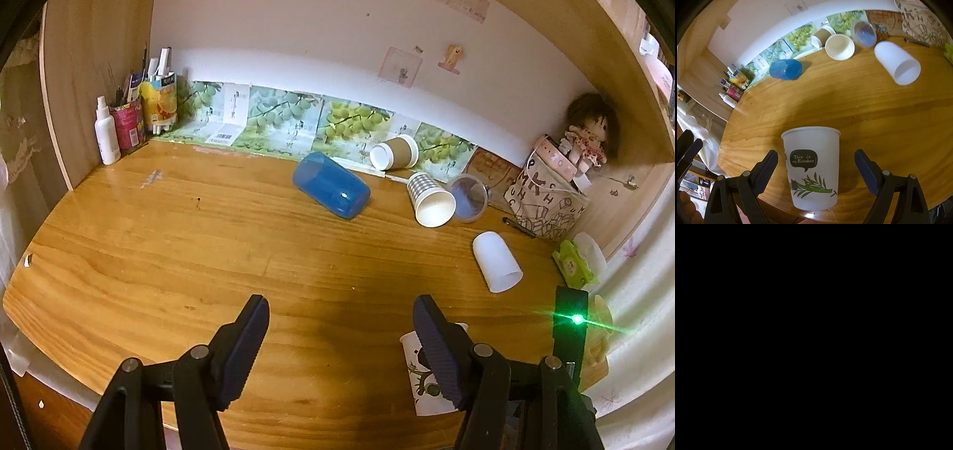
Q: Please report the distance between the lens and the wooden desk at (867,106). Report lengths in millimeters. Tell me briefly.
A: The wooden desk at (867,106) is at a depth of 154 mm.
Q: Distance of pixel (814,63) from the lens? Report lengths in millimeters. Tell me briefly.
A: The camera sees pixel (814,63) at a depth of 284 mm.
Q: Pixel (730,119) nearer to the lens than pixel (772,151)? Yes or no?
A: no
Q: Pixel (857,126) nearer to the lens than pixel (812,134)? Yes or no?
A: no
Q: Quick one: pixel (816,93) nearer the lens than pixel (785,200)? Yes or no?
A: no
Q: Can you measure the wooden desk at (867,106) to pixel (772,151)? Report lengths in millimeters. Tell me briefly.
A: The distance of the wooden desk at (867,106) from pixel (772,151) is about 148 mm.
